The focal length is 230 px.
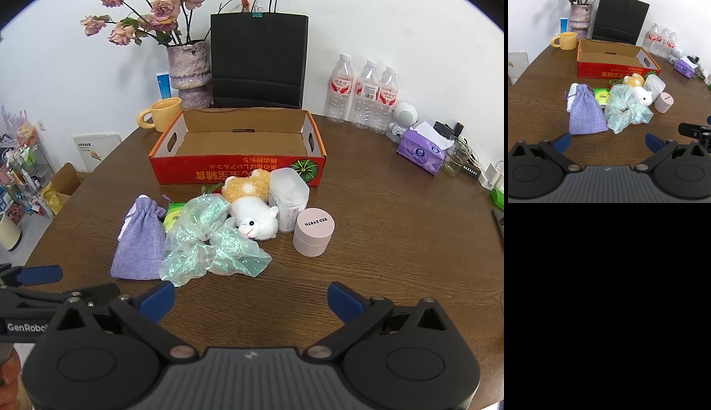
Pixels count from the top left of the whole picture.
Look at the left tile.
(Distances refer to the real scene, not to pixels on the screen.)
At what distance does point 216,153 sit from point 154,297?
470mm

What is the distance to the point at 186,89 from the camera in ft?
1.99

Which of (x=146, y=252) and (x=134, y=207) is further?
(x=134, y=207)

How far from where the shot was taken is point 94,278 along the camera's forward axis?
0.32 m

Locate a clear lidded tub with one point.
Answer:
(289,199)

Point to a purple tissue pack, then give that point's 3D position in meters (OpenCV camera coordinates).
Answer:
[422,152], at (0.460, -0.205, 0.485)

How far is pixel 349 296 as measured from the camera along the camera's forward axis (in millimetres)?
105

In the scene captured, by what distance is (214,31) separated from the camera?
1.482 ft

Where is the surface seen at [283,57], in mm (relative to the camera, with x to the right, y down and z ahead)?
(76, -426, 469)

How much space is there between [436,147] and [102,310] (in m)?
0.73

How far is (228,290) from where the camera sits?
31.6 cm

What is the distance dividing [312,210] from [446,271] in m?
0.30

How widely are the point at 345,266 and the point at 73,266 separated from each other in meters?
0.47

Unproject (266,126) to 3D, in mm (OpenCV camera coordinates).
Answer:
(38, -264, 574)

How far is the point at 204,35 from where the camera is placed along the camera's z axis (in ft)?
1.79

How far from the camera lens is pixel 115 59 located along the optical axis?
2.106ft

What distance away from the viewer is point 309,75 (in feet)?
1.95

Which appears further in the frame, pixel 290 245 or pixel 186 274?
pixel 290 245

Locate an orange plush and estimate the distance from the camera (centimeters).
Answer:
(248, 187), 36.2 centimeters

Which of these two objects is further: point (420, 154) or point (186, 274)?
point (420, 154)

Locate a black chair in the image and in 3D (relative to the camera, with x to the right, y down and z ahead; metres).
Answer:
[258,60], at (0.017, -0.432, 0.494)

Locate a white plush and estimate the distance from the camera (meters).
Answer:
(257, 221), 0.335 meters

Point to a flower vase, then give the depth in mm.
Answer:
[189, 76], 571 mm
